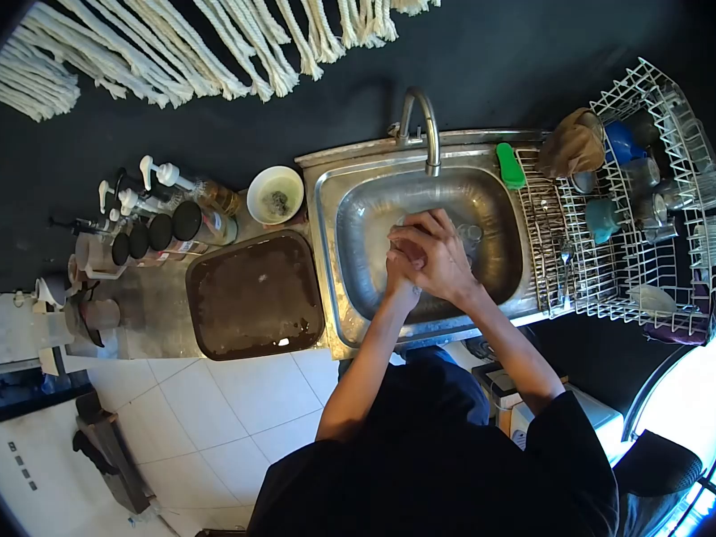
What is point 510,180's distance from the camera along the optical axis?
23.32 inches

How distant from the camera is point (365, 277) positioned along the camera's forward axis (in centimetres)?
77.1

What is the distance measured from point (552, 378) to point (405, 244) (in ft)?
0.997

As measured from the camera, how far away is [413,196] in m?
0.758

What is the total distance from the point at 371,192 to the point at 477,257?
362mm

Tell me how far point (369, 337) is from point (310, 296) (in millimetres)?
312

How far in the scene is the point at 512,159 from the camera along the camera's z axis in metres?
0.577

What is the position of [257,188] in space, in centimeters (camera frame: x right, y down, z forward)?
(-26.4, -21.1, 66.7)

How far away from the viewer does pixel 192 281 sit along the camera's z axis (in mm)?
704

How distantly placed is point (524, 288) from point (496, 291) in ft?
0.416

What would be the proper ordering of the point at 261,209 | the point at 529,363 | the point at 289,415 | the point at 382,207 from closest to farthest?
the point at 529,363 < the point at 261,209 < the point at 382,207 < the point at 289,415

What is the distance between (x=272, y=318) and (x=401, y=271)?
0.426 meters

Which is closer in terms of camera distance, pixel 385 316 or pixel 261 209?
pixel 385 316

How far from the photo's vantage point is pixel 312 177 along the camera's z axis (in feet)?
2.191

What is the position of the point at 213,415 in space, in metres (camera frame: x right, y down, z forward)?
(-0.976, 0.987, 1.468)

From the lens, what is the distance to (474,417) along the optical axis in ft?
1.320

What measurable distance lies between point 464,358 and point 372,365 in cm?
106.7

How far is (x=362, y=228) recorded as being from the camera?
29.81 inches

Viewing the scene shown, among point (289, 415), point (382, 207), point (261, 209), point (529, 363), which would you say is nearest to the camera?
point (529, 363)

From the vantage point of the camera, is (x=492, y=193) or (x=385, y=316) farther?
(x=492, y=193)

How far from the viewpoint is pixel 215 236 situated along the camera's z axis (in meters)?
0.683

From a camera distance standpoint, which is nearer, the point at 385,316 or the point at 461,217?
the point at 385,316

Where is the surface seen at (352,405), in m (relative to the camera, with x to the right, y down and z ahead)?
(-0.008, 0.197, 0.361)
